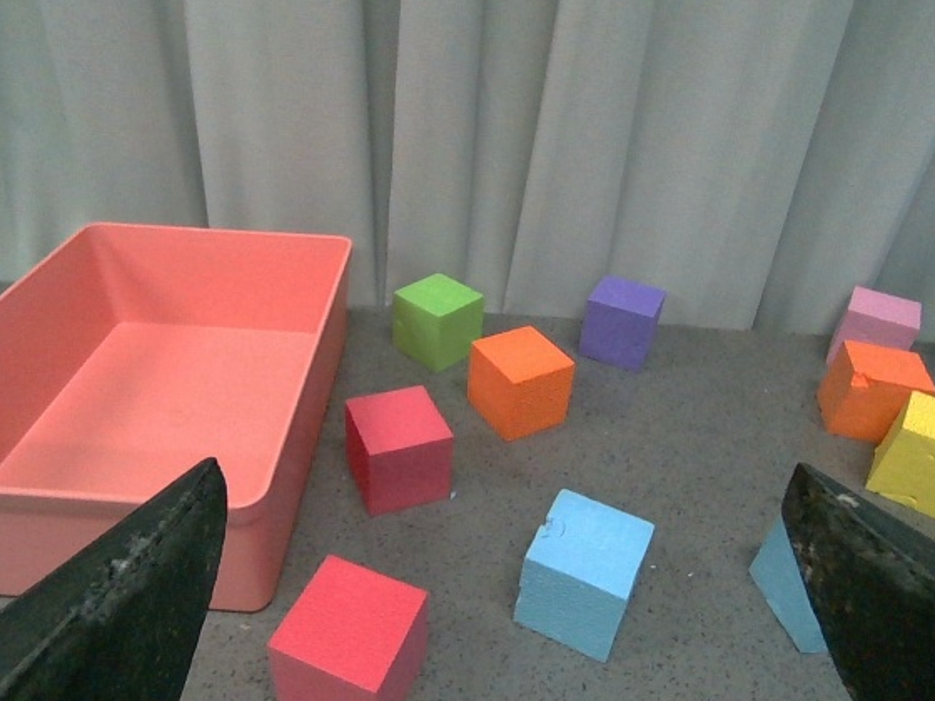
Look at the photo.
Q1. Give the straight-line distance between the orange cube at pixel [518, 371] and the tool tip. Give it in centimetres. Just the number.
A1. 41.7

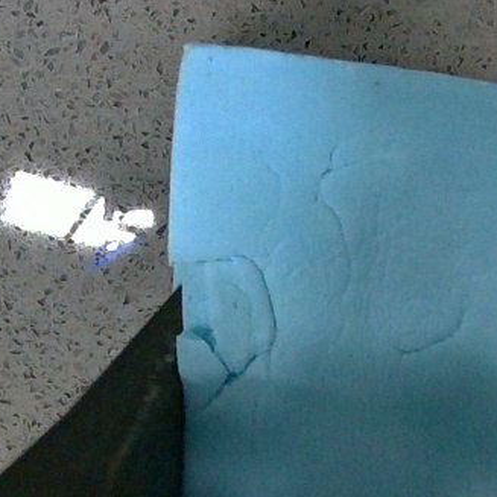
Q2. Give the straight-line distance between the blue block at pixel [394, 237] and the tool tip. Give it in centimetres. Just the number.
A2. 3.0

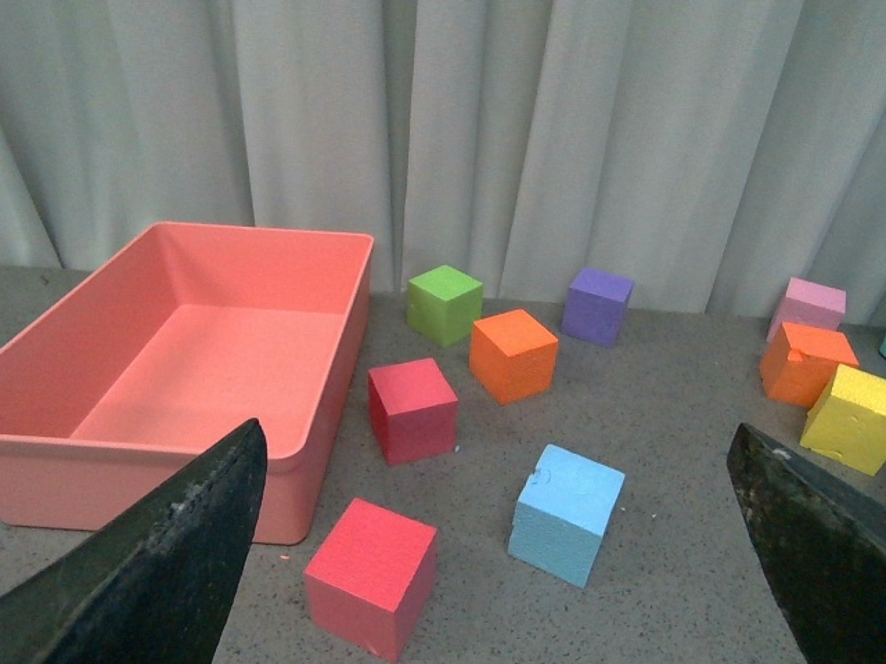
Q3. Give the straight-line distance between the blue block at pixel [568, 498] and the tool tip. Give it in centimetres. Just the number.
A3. 28.9

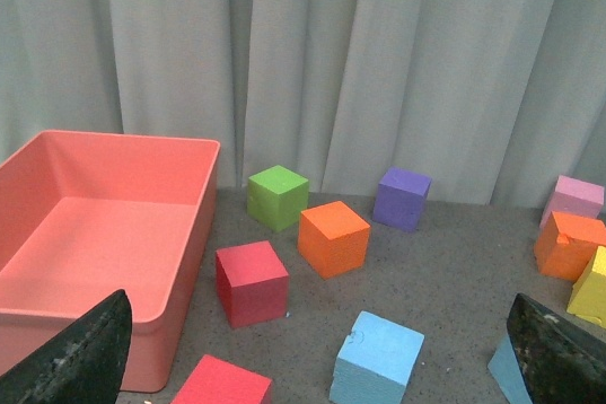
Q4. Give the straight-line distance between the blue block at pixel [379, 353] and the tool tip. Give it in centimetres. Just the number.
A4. 29.2

